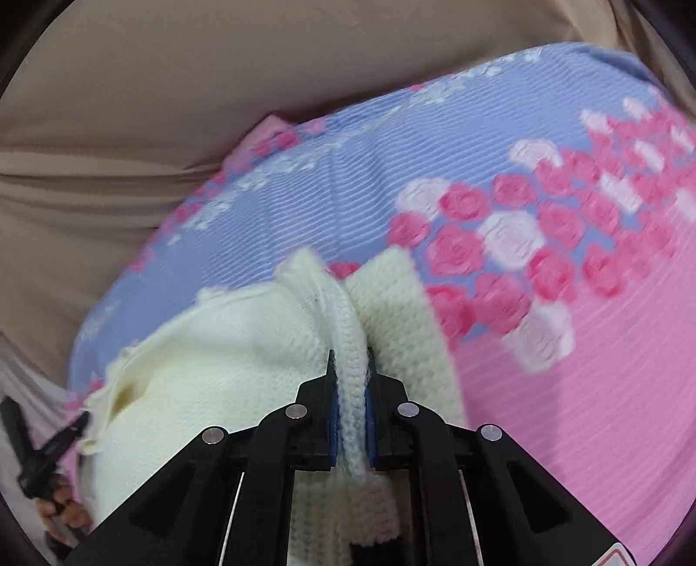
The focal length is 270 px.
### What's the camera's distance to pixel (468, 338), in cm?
about 11.5cm

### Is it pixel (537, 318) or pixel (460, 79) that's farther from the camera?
pixel (460, 79)

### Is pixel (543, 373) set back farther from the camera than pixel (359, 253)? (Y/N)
N

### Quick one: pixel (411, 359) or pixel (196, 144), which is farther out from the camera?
pixel (196, 144)

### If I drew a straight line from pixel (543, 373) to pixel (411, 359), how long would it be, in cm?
about 6.2cm

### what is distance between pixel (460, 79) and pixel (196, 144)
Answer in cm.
about 35.5cm

